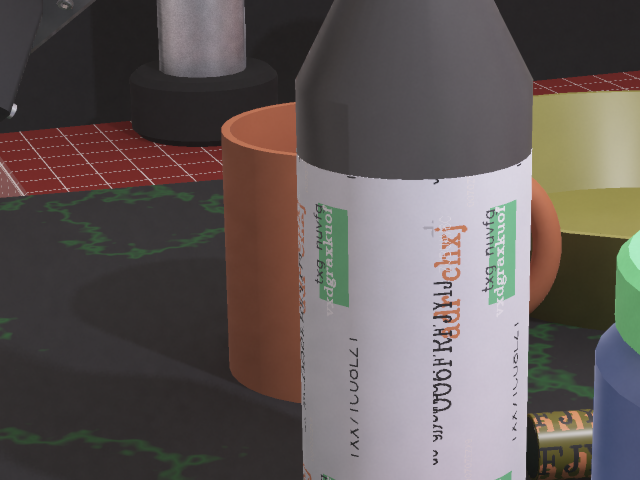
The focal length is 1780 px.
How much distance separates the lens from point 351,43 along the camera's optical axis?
0.460 metres

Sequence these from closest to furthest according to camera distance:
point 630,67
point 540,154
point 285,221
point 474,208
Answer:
point 474,208
point 285,221
point 540,154
point 630,67

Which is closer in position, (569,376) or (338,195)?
(338,195)

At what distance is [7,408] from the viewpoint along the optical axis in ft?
2.008

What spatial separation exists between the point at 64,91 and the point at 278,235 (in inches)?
19.15

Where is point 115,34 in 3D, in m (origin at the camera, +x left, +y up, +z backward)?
(0.122, 0.122, -1.056)

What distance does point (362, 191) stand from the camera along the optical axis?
46.2 centimetres

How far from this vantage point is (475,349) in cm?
47.5

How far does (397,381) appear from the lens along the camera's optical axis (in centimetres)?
47.4

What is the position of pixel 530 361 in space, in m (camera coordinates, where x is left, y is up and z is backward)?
(-0.076, -0.044, -0.645)

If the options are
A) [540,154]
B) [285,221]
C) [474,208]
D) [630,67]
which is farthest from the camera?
[630,67]

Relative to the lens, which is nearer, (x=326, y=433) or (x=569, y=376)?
(x=326, y=433)

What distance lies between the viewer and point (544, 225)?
2.002ft

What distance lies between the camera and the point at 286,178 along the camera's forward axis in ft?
1.932

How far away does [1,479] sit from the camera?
21.96 inches

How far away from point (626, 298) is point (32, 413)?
34.2cm

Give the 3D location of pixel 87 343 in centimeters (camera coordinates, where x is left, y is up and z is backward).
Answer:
(8.8, -3.9, -67.1)

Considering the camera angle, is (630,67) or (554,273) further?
(630,67)

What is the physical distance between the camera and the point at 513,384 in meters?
0.489

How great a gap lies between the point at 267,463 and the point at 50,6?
0.520 ft

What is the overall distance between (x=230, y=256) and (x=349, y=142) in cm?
17.0

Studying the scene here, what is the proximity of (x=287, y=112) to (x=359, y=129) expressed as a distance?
20.0 centimetres

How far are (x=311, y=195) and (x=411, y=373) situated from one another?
0.179ft
